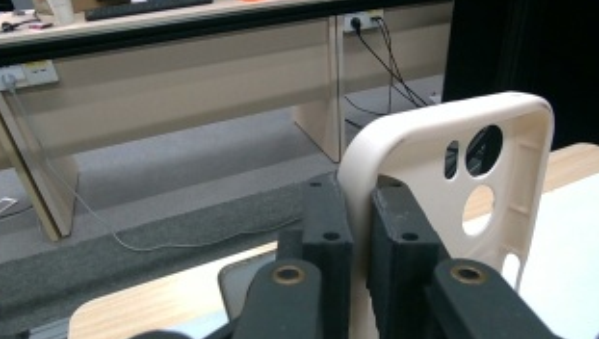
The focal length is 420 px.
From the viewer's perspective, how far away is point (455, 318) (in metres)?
0.06

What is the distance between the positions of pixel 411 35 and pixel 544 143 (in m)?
1.68

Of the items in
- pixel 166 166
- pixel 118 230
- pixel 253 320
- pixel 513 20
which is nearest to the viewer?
pixel 253 320

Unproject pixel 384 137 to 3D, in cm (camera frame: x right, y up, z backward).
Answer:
(2.3, 0.8, -11.2)

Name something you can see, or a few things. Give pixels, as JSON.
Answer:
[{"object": "case", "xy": [449, 170]}]

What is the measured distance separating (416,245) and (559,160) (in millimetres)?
670

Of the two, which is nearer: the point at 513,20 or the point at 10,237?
the point at 513,20

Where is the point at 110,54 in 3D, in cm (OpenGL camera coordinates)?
(-63.2, 38.5, -143.7)

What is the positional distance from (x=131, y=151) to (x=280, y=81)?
1.05 metres

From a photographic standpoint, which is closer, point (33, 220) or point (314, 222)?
point (314, 222)

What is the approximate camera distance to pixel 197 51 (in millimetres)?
1520

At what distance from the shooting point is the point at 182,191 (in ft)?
6.18

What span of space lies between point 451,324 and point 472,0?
1505 mm

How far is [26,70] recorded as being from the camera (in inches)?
52.76

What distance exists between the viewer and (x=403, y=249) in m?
0.08

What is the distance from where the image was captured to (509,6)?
4.361 feet

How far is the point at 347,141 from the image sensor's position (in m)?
2.06

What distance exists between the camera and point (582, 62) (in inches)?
47.96
